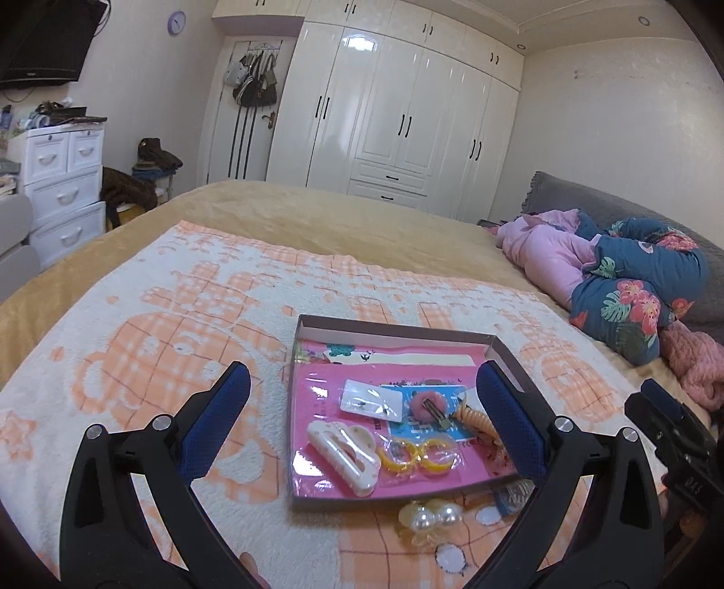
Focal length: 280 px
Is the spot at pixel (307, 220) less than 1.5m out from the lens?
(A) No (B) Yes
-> B
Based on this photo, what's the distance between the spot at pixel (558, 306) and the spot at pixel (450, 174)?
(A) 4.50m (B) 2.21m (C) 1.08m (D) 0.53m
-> B
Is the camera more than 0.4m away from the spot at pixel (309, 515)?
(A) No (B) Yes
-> A
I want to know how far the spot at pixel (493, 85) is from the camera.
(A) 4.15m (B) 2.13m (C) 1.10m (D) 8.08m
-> B
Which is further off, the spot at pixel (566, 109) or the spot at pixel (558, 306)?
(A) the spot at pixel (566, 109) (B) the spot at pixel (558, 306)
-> A
